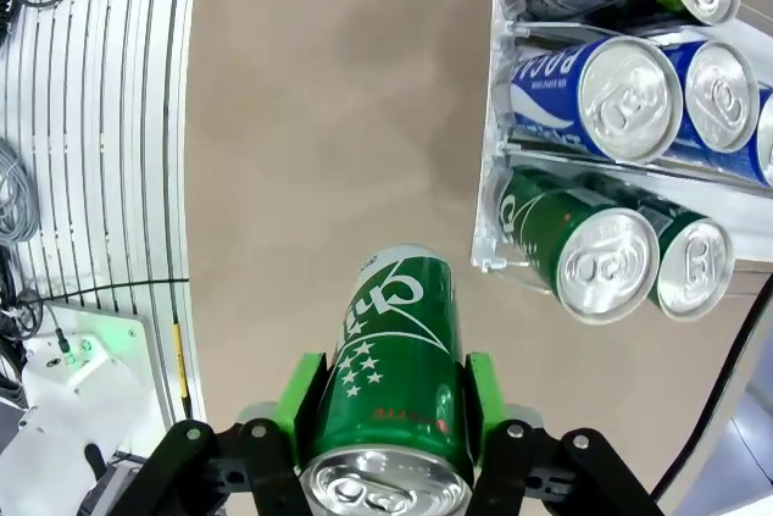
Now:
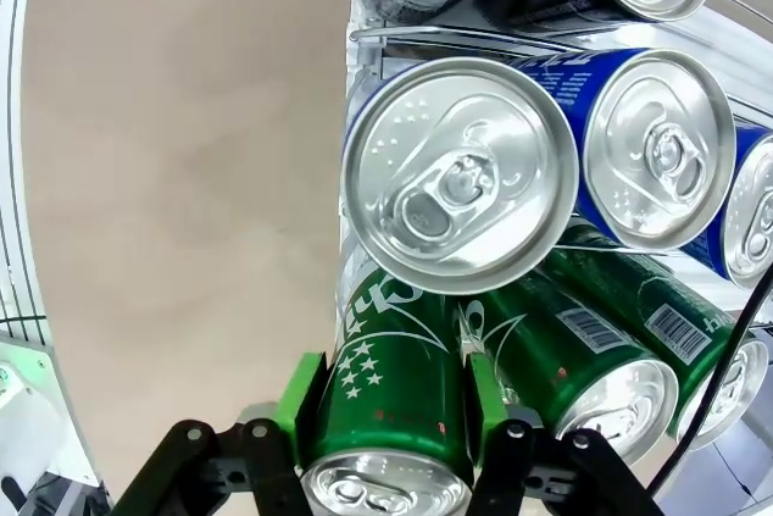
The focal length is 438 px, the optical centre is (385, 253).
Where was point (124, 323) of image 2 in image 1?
[273, 263]
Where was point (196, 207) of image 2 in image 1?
[360, 157]
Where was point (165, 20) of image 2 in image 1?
[338, 3]
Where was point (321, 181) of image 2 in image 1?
[465, 138]
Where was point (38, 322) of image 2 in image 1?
[133, 290]
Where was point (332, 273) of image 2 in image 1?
[469, 214]
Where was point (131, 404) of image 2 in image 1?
[261, 345]
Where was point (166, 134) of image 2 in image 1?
[337, 95]
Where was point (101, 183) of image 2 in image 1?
[269, 134]
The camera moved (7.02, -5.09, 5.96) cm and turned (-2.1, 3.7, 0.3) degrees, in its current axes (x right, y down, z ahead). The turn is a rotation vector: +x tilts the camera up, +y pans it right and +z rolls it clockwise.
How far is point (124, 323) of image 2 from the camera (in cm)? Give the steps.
In image 1: (273, 263)
Lens distortion: too large to triangulate
Depth by eye ≈ 25.6 cm
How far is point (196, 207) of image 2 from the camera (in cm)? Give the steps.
In image 1: (360, 157)
Lens distortion: too large to triangulate
Depth by eye ≈ 23.2 cm
